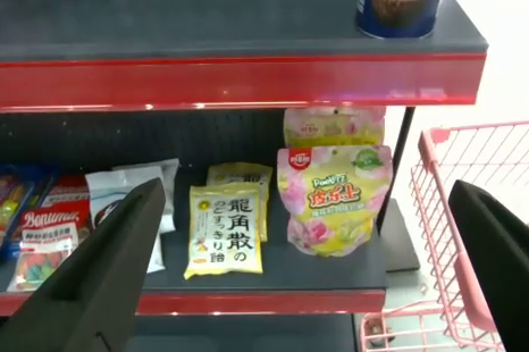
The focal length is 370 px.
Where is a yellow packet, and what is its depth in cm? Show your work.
Pixel: (228, 233)
Edge pixels: (189, 231), (259, 229)
Size in pixels = sqrt((259 - 189)^2 + (231 - 229)^2) = 70 px
Physical size: about 12.7 cm
Distance = focal length * physical size / size in pixels = 370 * 12.7 / 70 = 67.1 cm
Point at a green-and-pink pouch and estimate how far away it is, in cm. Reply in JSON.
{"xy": [333, 200], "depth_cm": 58.1}
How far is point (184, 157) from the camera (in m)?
0.756
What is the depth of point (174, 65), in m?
0.289
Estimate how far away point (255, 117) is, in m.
0.693
